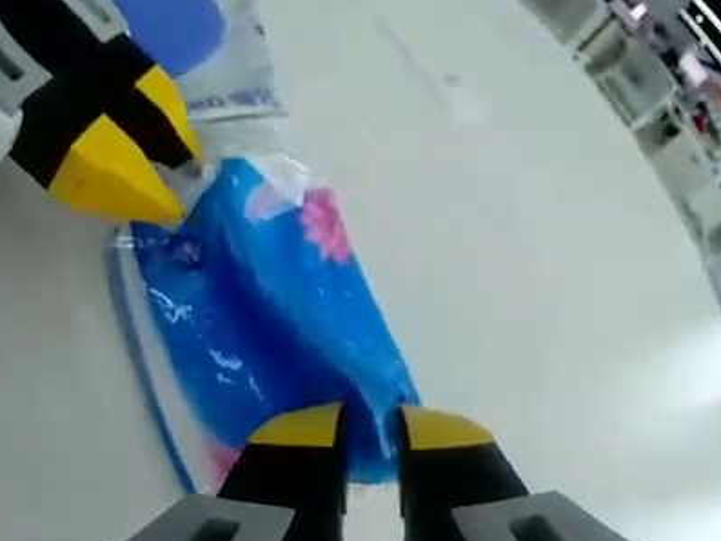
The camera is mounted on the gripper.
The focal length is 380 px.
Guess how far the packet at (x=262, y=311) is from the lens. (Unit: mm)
about 131 millimeters

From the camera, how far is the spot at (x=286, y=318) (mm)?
about 129 millimeters

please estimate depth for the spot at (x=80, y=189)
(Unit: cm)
about 9.5 centimeters

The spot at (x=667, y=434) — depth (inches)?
about 10.6 inches

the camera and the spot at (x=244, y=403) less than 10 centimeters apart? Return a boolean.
false

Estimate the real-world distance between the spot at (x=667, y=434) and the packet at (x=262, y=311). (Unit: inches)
about 15.6 inches

